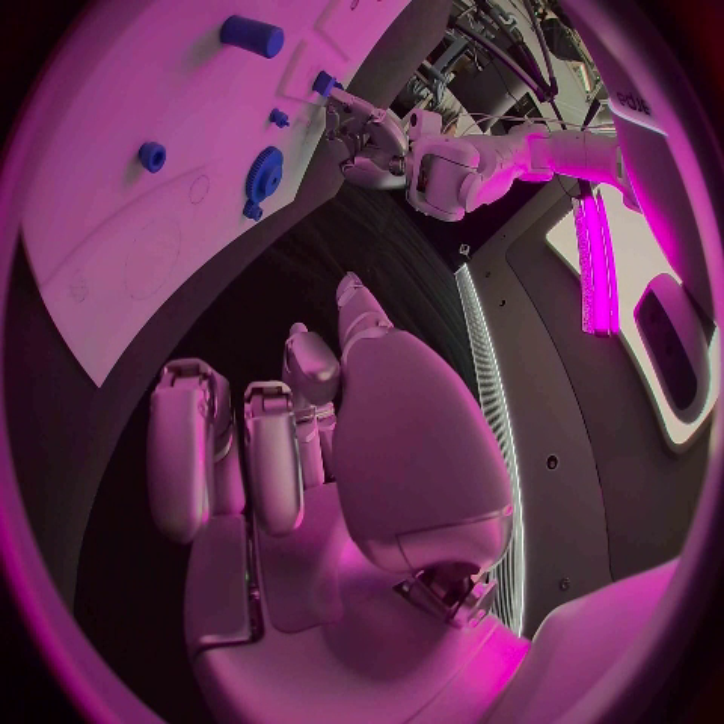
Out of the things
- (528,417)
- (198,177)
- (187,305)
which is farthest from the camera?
(528,417)

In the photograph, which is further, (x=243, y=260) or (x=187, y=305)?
(x=243, y=260)

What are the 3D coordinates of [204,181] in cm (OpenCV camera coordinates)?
(-13.5, -12.9, 12.4)

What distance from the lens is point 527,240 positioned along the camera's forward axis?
5.332ft

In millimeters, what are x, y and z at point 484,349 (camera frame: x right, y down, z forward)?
(1199, -92, 1669)

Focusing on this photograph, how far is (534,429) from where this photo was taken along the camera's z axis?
104.3cm

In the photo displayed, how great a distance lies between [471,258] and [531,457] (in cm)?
215.8

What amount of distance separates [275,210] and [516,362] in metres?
1.785

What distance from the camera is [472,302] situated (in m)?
2.041

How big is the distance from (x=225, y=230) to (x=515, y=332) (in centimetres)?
198.3

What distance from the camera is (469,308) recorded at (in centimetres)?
204.4

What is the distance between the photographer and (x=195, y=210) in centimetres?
13.5

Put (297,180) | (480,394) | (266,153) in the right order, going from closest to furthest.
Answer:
(266,153) < (297,180) < (480,394)

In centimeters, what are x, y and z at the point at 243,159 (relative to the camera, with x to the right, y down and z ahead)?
(-11.7, -16.9, 15.3)

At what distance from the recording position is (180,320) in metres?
0.220

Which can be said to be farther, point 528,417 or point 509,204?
point 509,204

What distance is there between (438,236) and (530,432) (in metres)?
2.122

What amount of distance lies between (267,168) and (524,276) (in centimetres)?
227.8

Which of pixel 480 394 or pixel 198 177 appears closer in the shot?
pixel 198 177

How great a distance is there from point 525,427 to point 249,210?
5.504ft

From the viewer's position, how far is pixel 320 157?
1.183ft

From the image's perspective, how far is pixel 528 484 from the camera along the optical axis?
0.927 metres

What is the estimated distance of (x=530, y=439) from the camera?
1.043 m
